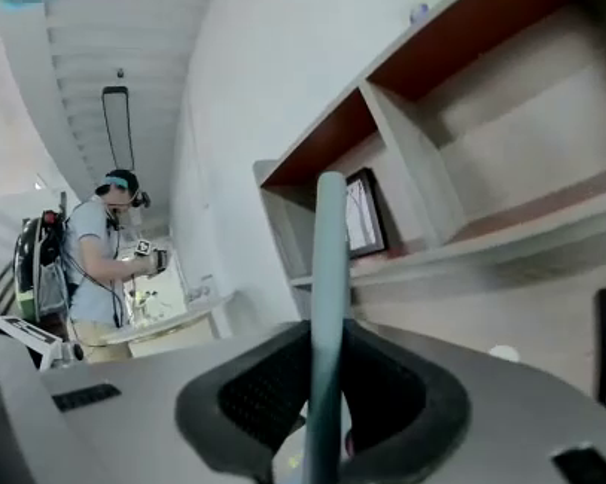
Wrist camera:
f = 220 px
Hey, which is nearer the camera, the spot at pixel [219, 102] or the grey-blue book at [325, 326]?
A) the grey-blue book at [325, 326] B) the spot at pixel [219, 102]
A) the grey-blue book at [325, 326]

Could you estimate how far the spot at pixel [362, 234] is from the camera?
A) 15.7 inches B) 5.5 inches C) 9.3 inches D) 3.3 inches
A) 15.7 inches

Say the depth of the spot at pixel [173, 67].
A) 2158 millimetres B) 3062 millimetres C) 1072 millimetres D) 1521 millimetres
D) 1521 millimetres

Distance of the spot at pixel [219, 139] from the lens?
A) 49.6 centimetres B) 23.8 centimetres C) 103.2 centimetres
C) 103.2 centimetres

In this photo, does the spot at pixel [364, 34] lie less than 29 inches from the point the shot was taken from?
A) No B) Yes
B) Yes

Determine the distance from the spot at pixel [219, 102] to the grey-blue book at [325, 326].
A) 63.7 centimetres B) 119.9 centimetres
B) 119.9 centimetres

